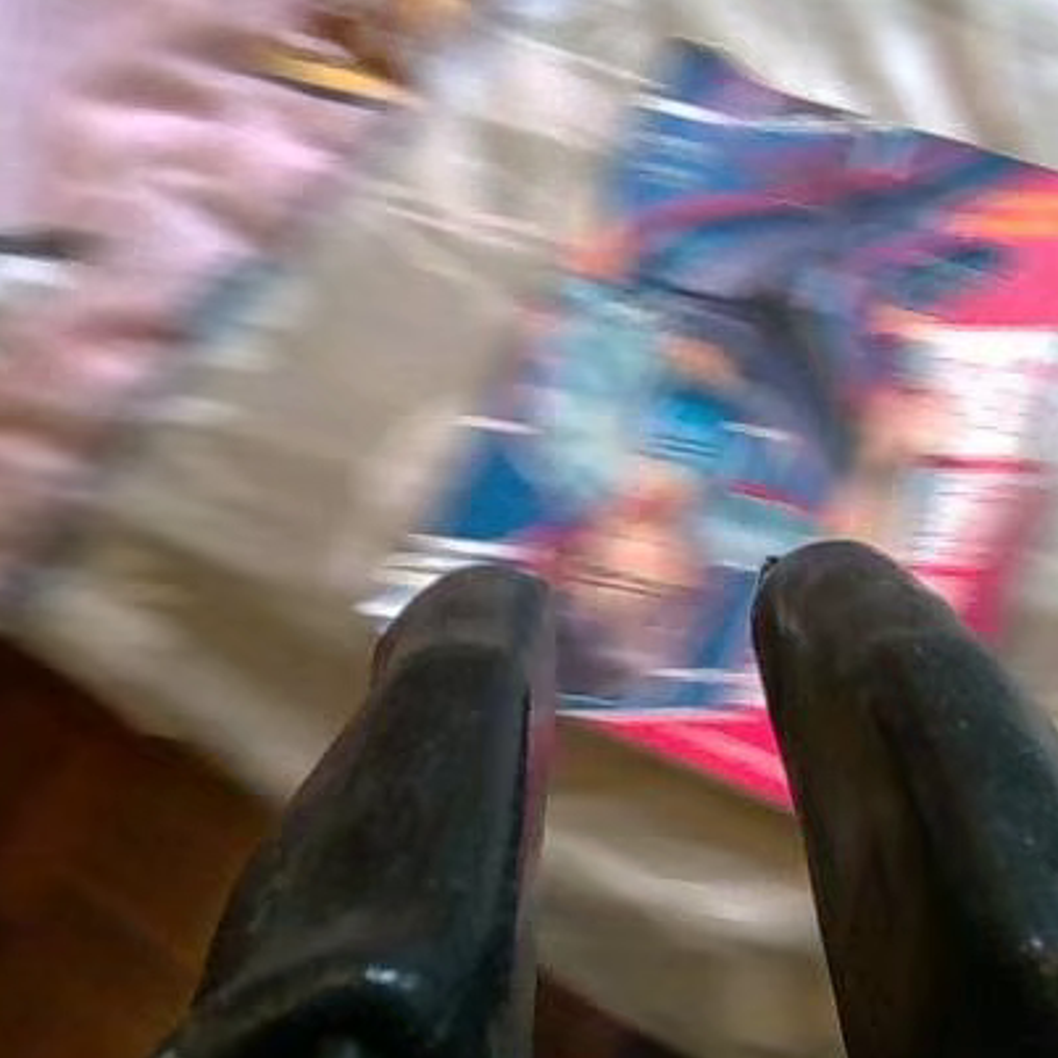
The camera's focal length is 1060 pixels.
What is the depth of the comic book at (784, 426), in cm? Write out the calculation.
Real size ≈ 15.2 cm
Edges: (541, 303), (1023, 547)
Apparent size = √((1023 − 541)² + (547 − 303)²) = 540 px
Distance = focal length × real size ÷ apparent size = 1060 × 15.2 ÷ 540 = 29.8 cm
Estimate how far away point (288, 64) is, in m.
0.320
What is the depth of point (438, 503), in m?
0.292
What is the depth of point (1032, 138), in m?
0.331
